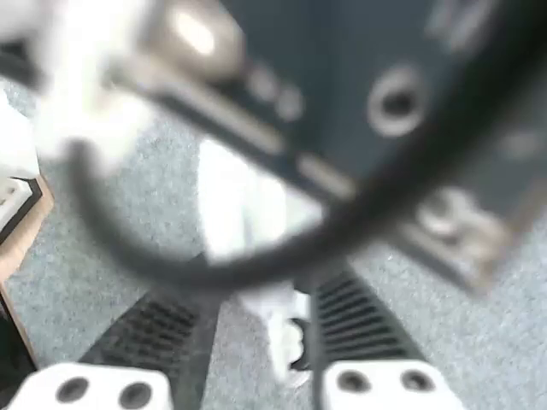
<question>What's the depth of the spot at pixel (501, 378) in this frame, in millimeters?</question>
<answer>360 mm or so.</answer>
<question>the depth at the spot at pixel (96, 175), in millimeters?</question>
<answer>Roughly 289 mm from the viewpoint.</answer>
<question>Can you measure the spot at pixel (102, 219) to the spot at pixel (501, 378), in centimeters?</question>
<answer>Roughly 37.8 cm.</answer>
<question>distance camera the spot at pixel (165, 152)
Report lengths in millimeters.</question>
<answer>The spot at pixel (165, 152) sits about 302 mm away.</answer>
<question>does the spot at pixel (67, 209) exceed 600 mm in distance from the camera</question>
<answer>No.</answer>
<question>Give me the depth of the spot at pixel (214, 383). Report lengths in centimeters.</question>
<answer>The camera is 29.6 cm from the spot at pixel (214, 383).</answer>
